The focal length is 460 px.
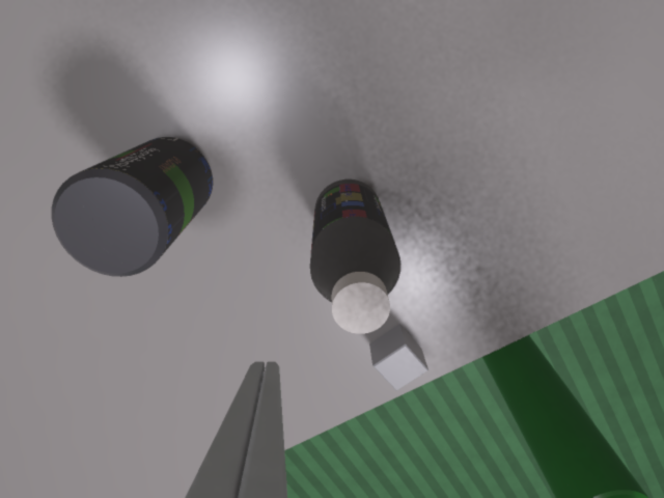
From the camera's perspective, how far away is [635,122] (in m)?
0.360

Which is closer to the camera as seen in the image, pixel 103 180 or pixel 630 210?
pixel 103 180

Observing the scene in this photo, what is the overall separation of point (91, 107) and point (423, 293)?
31.4 centimetres

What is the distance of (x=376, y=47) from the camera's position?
33.7 centimetres

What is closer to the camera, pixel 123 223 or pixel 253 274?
pixel 123 223

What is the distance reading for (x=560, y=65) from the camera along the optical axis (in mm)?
344

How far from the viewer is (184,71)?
34.2 centimetres

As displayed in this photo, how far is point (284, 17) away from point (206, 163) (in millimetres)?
123

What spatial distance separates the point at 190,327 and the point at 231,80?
0.224 metres

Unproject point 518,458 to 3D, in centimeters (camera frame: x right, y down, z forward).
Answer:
(53.8, 60.4, 132.1)

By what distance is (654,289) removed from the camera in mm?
1116

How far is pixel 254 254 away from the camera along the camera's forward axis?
1.312 ft

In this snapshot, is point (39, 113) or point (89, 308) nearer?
point (39, 113)

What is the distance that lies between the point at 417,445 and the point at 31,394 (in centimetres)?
108.5

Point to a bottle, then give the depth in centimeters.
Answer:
(354,255), 25.4 centimeters

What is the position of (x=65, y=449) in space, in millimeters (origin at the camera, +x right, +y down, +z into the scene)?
(-281, 212, 483)

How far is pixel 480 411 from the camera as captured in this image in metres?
1.254

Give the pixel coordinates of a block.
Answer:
(397, 357)

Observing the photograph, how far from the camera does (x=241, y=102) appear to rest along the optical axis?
351 millimetres

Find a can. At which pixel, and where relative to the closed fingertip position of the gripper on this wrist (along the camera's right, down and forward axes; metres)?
(131, 205), offset (-0.091, -0.061, 0.113)
